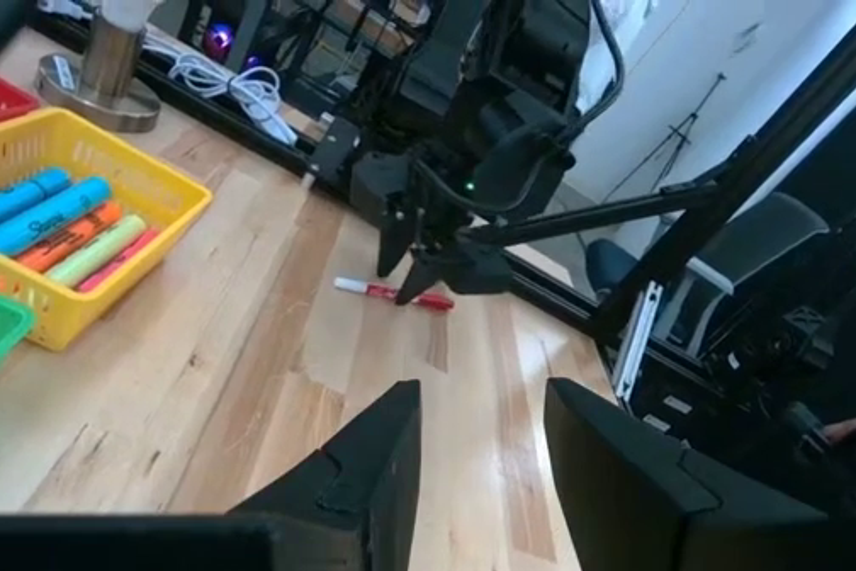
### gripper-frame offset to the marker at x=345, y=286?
9.5 centimeters left, 9.3 centimeters down, 37.8 centimeters forward

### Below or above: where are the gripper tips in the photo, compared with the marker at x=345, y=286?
Below

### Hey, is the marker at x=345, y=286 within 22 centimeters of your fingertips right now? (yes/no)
No

